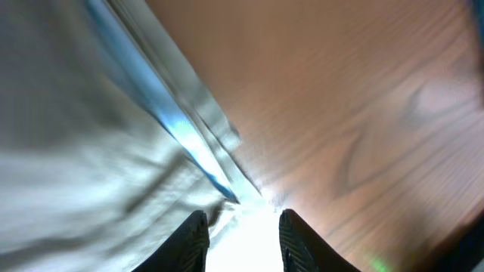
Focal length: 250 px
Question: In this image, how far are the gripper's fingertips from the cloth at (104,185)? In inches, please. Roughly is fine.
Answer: 4 in.

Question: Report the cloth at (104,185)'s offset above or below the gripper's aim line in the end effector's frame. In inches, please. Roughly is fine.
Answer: Down by 1 in.

